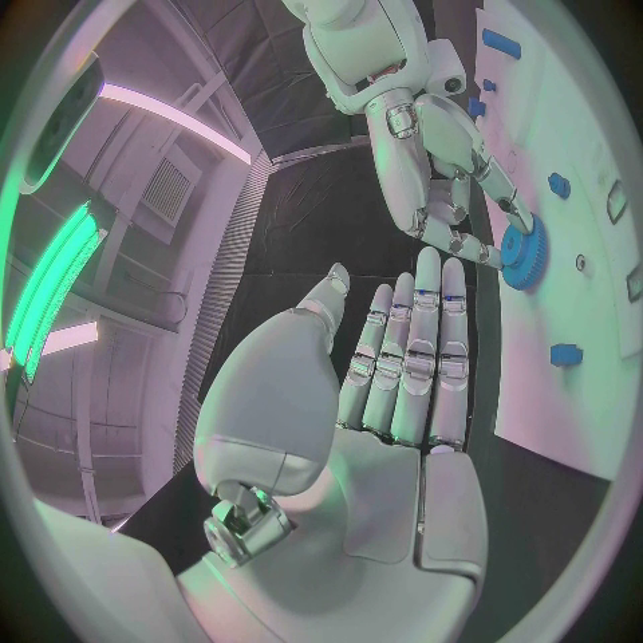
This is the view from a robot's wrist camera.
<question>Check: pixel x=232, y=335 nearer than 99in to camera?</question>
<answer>yes</answer>
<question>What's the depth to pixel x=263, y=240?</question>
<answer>It's about 1083mm away.</answer>
